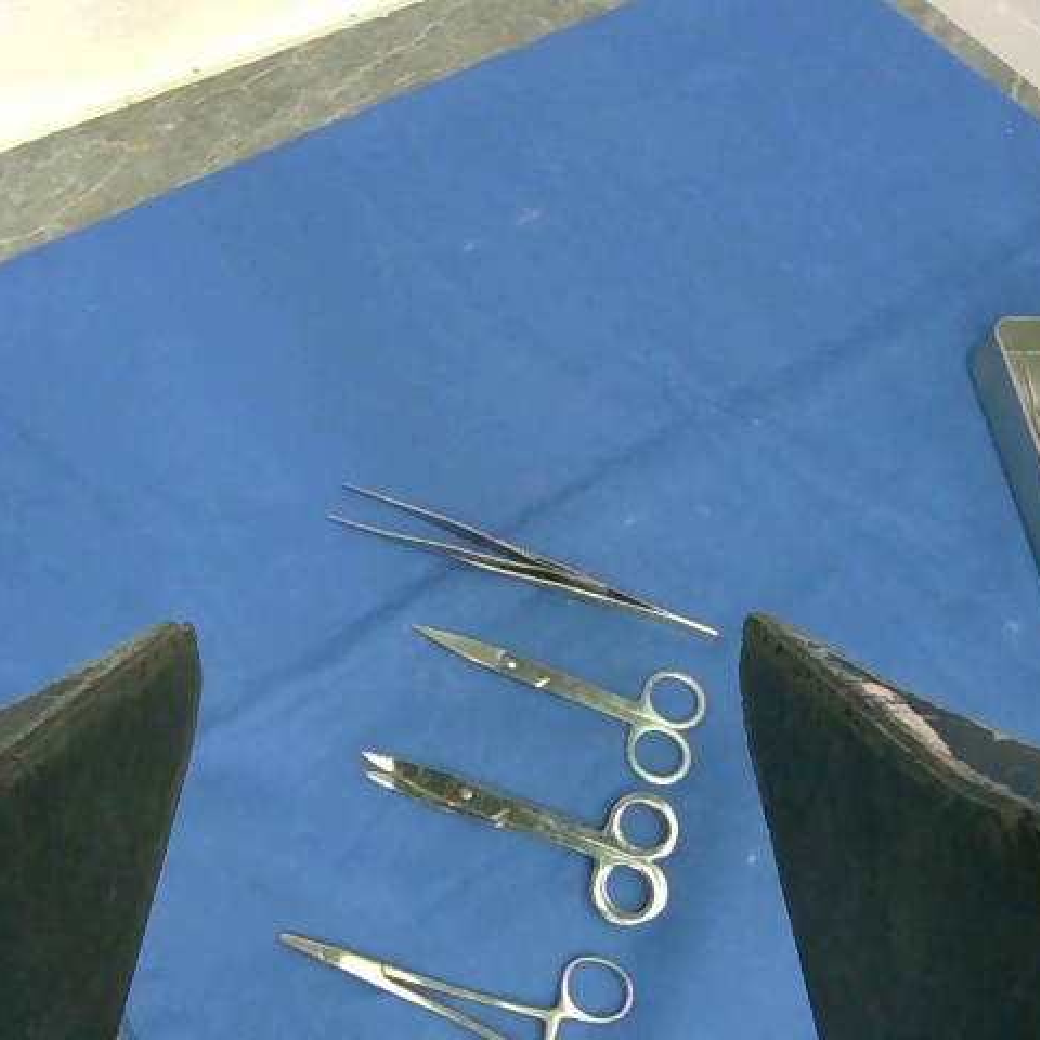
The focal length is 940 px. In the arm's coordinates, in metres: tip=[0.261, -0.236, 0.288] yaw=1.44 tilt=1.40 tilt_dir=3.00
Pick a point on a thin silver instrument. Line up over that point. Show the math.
Thin silver instrument: at (378, 973)
Where the gripper would land: (438, 891)
Error right in the picture ≈ -0.023 m
Error up in the picture ≈ -0.030 m
Picture right, in the arm's axes = (cos(yaw), sin(yaw)) = (cos(1.44), sin(1.44)) = (0.130, 0.991)
Picture up, in the arm's axes = (-sin(yaw), cos(yaw)) = (-0.991, 0.130)
Move = error right * picture right + error up * picture up = -0.023 * (0.130, 0.991) + (-0.030) * (-0.991, 0.130) = (0.027, -0.027) m
Goal = tip + move = (0.261, -0.236) + (0.027, -0.027) = (0.288, -0.263) m
Distance to move = sqrt(0.027^2 + (-0.027)^2) = 0.038 m
Lined up already (within 0.02 m)? 0.038 >= 0.02, so no
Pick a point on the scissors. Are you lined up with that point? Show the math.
Scissors: at (542, 677)
Where the gripper would land: (438, 891)
Error right in the picture ≈ 0.046 m
Error up in the picture ≈ 0.092 m
Picture right, in the arm's axes = (cos(yaw), sin(yaw)) = (cos(1.44), sin(1.44)) = (0.130, 0.991)
Picture up, in the arm's axes = (-sin(yaw), cos(yaw)) = (-0.991, 0.130)
Move = error right * picture right + error up * picture up = 0.046 * (0.130, 0.991) + 0.092 * (-0.991, 0.130) = (-0.085, 0.058) m
Goal = tip + move = (0.261, -0.236) + (-0.085, 0.058) = (0.176, -0.178) m
Distance to move = sqrt((-0.085)^2 + 0.058^2) = 0.103 m
Lined up (within 0.02 m)? 0.103 >= 0.02, so no
